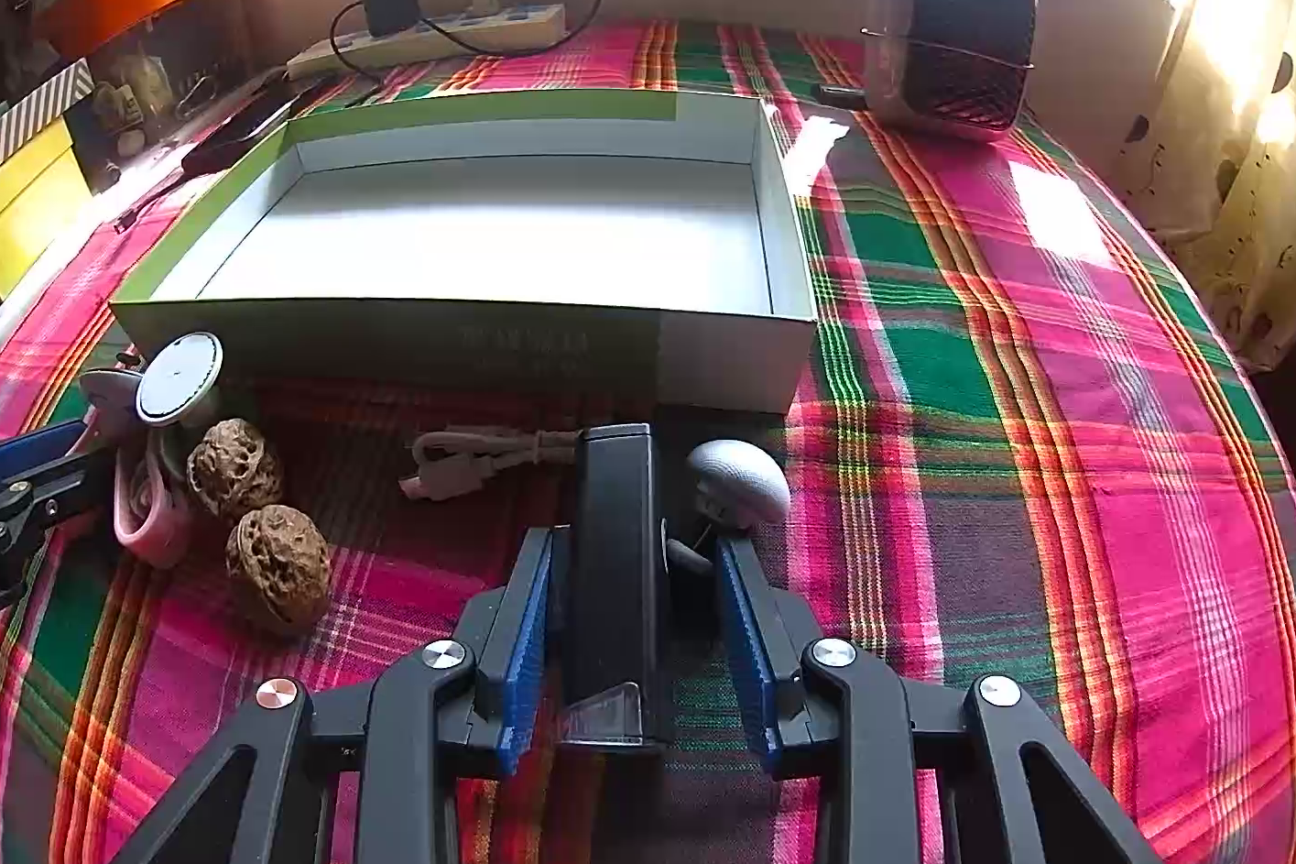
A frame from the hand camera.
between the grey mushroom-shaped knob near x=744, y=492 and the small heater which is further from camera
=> The small heater lies farther out.
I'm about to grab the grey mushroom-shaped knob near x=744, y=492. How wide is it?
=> 18 millimetres or so.
